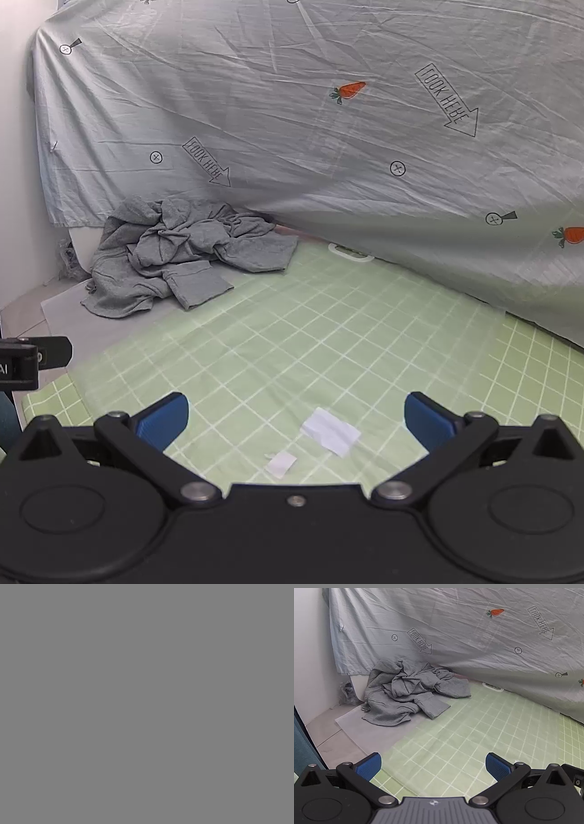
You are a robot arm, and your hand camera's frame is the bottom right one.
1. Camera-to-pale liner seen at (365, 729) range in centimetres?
42.4
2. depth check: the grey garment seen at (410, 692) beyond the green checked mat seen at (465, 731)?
yes
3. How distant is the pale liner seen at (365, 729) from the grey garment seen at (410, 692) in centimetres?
19.4
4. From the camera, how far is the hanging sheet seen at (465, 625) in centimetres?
57.7
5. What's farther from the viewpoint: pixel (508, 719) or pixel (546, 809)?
pixel (508, 719)
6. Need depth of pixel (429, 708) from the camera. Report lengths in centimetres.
49.1
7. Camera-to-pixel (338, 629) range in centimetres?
37.3
